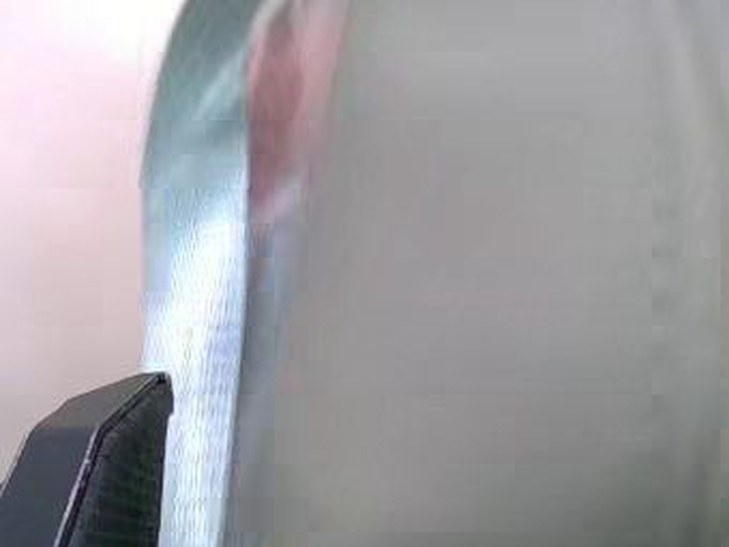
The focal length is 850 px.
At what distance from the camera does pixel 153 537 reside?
0.079 metres

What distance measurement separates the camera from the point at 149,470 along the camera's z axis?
0.264ft

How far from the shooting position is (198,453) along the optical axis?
0.320ft

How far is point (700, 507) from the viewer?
2.66 inches

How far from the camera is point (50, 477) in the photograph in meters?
0.068

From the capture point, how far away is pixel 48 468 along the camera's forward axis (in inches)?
2.70
